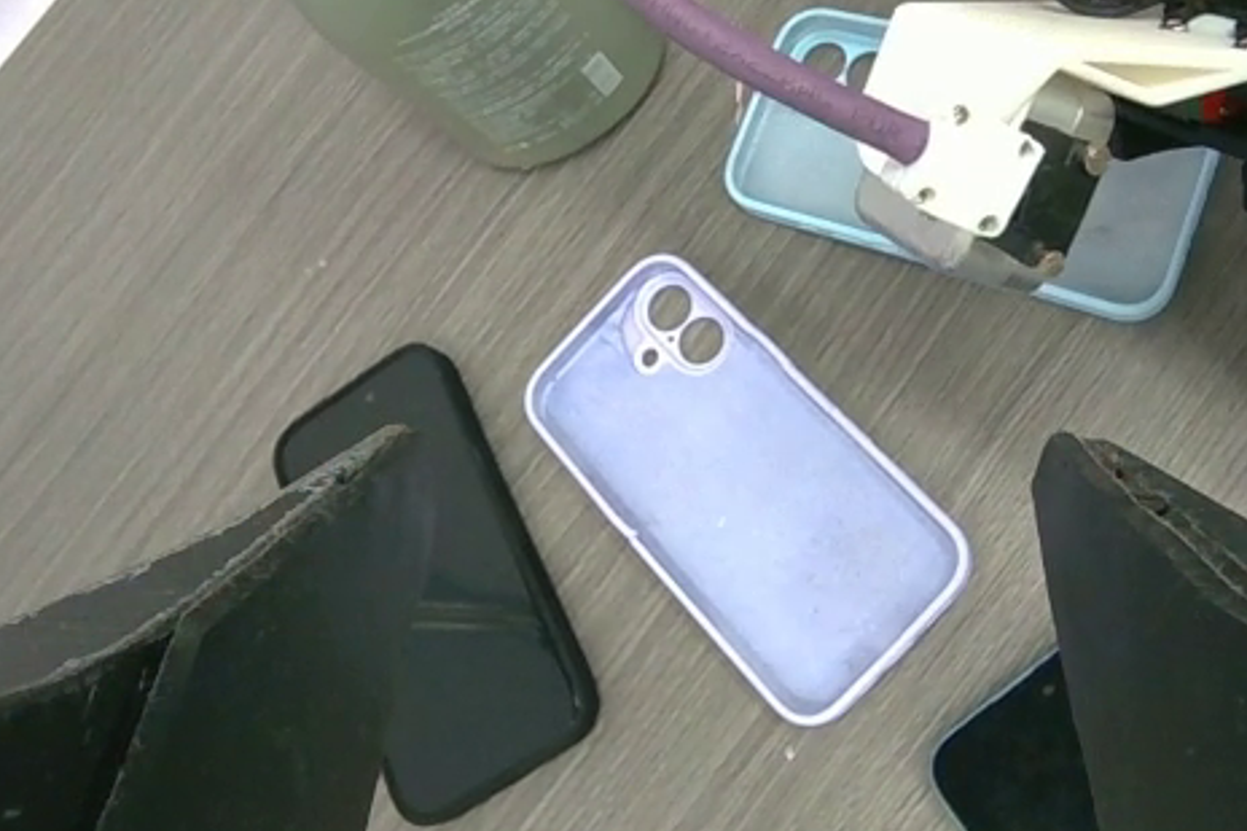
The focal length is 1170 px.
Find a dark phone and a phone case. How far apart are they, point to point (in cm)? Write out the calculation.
Dark phone: at (1006, 762), depth ≈ 31.8 cm
Phone case: at (810, 555), depth ≈ 35.5 cm
Difference in the image plane ≈ 7.2 cm
Depth difference = 35.5 − 31.8 = 3.7 cm
Distance = √(difference in the image plane² + depth difference²) = √(7.2² + 3.7²) = 8.1 cm
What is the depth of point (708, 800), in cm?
34.6
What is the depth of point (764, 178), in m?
0.399
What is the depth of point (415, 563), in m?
0.141
